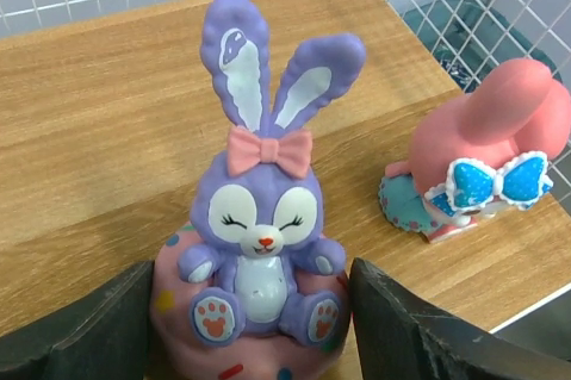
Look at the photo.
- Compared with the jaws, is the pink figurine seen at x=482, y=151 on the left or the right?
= right
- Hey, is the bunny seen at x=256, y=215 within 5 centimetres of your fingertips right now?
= Yep
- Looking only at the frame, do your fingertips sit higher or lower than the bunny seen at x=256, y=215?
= Lower
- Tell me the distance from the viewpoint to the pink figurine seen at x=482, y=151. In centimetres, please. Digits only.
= 13.1
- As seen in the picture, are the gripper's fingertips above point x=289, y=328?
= Yep
